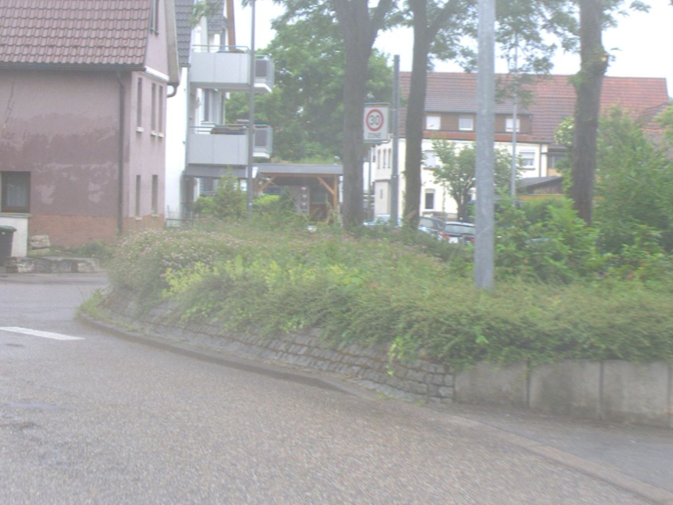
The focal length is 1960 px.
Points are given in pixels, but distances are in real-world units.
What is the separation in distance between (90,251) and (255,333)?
1315 inches

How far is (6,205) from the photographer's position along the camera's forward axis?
42.6m

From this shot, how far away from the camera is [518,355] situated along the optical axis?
13.4 m

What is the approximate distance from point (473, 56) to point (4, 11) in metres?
26.4

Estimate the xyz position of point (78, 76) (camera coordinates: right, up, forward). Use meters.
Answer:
(-6.60, 4.47, 50.08)

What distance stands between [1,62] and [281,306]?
114 ft

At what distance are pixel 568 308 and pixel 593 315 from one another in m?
0.39

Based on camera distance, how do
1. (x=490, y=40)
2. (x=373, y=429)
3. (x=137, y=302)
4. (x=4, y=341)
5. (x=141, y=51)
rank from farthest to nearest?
(x=141, y=51) → (x=490, y=40) → (x=137, y=302) → (x=4, y=341) → (x=373, y=429)

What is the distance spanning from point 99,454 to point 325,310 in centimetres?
467

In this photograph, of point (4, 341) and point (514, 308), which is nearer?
point (514, 308)

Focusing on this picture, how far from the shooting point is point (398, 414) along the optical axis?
1315 centimetres

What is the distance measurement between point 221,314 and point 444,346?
426cm

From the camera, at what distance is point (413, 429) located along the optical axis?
40.6 feet

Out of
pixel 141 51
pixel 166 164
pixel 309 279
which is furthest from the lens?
pixel 166 164

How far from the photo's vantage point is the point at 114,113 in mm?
50102

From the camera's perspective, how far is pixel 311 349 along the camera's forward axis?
51.3 feet

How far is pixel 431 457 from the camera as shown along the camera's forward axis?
1125cm

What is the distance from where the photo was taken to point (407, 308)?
1449 centimetres

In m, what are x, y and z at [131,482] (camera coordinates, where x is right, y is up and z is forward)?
(-1.08, -1.20, 10.32)

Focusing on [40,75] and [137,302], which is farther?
[40,75]

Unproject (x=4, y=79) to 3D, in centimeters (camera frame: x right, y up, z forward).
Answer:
(-851, 438, 5018)

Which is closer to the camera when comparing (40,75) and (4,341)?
(4,341)

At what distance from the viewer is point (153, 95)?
5102cm
